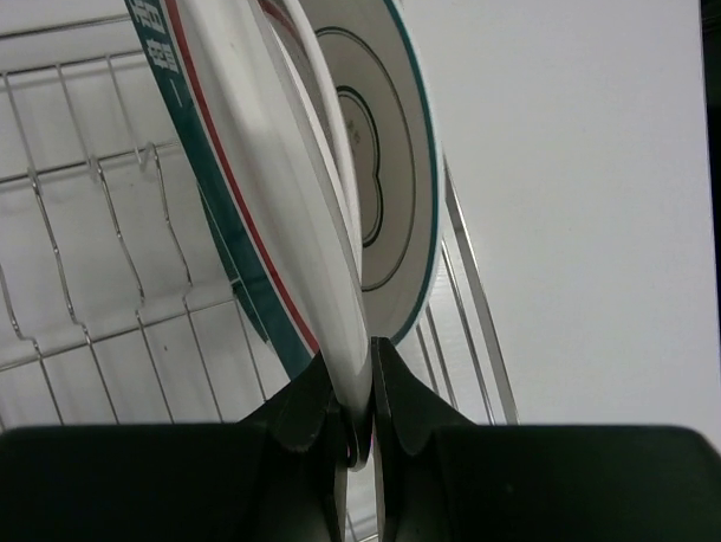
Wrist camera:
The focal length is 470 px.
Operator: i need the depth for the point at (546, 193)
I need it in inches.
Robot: roughly 15.4 inches
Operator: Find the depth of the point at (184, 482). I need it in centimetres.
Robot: roughly 3.1 centimetres
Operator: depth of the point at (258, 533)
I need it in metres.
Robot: roughly 0.044 metres
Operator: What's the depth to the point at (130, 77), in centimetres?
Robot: roughly 31.9 centimetres
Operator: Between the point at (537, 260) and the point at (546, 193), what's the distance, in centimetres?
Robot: roughly 5.8 centimetres
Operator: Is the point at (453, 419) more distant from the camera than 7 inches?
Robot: nope
